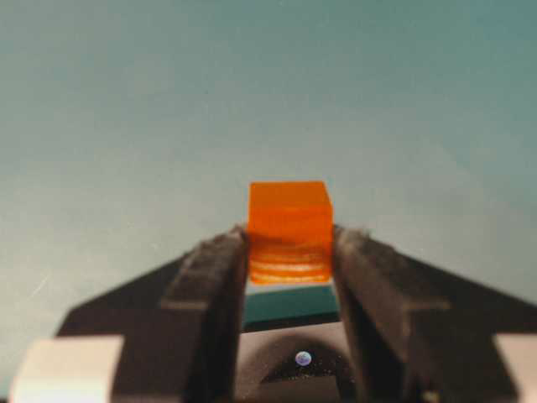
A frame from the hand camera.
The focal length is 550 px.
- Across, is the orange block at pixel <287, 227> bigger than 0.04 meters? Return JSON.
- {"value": false}
